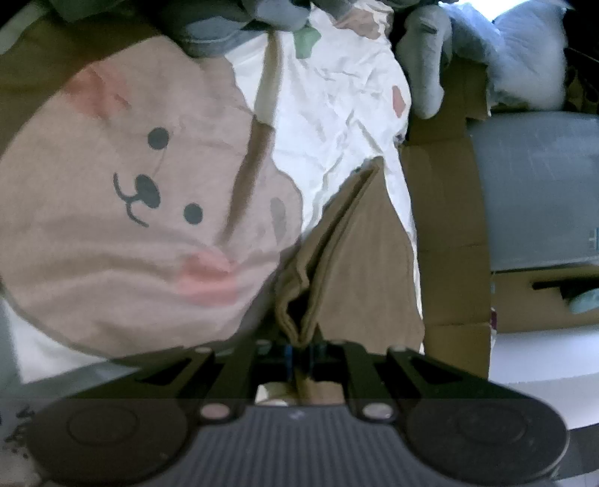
Which one's further back, the spot at (157,388) or the spot at (201,76)? The spot at (201,76) is further away.
How far does the spot at (435,100) lie from the point of view of this shot, in cm? 47.7 cm from the camera.
please estimate depth for the spot at (281,270)
In cm, please. 17.3 cm.
Where along the depth axis is the spot at (176,288), counting from the camera, in cm? 11.5 cm, roughly.
Can you tell how far the spot at (440,50) is from the camera, in cm? 36.1 cm, roughly.
